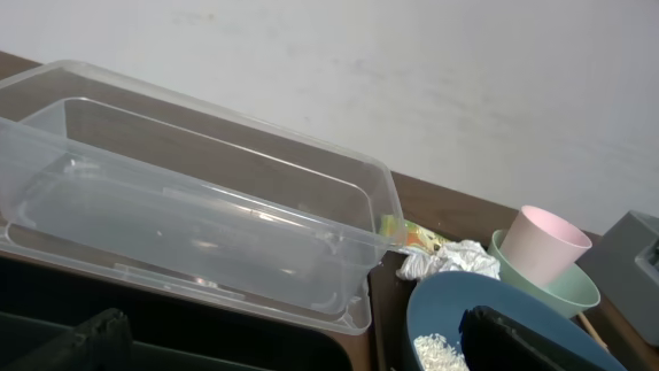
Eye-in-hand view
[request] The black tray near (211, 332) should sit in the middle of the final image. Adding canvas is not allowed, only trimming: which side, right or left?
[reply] Right.
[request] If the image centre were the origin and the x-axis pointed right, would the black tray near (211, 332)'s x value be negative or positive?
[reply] Negative.
